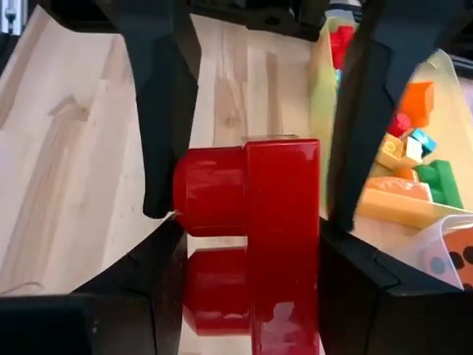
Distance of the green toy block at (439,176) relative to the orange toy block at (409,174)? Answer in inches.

1.4 inches.

